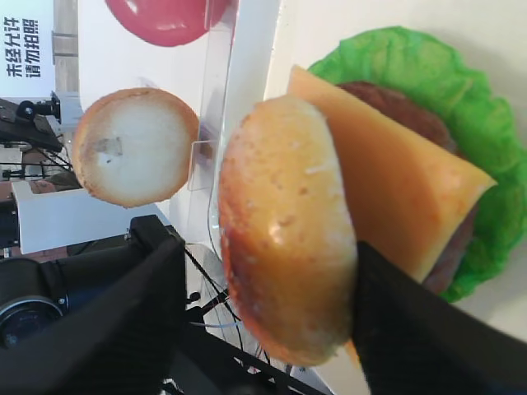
<question>Sideways adjustment for the meat patty at pixel x=389, y=102? Answer in a sentence.</question>
<answer>With respect to the gripper tips, the lateral displacement of the meat patty at pixel x=389, y=102 is 4.4 centimetres to the right.</answer>
<question>From the camera, how far is the meat patty at pixel x=389, y=102? Answer in a sentence.</question>
<answer>The photo places the meat patty at pixel x=389, y=102 at a depth of 14.1 centimetres.</answer>
